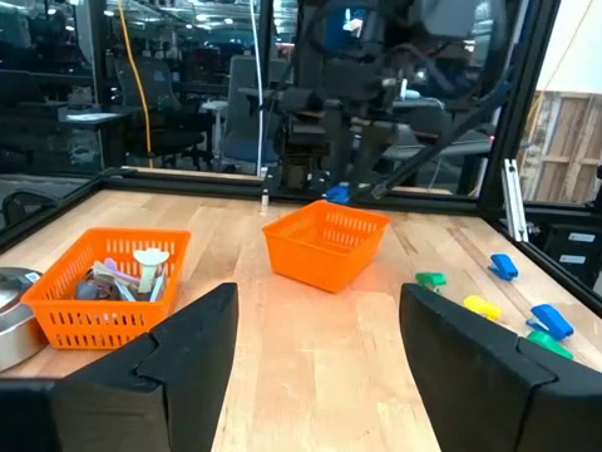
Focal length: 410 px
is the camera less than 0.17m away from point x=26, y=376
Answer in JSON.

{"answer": false}

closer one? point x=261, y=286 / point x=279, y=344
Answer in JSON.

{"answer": "point x=279, y=344"}

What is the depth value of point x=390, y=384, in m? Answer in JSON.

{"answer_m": 0.343}

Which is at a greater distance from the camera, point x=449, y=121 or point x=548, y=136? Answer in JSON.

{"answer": "point x=548, y=136"}

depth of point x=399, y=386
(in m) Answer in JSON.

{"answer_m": 0.342}

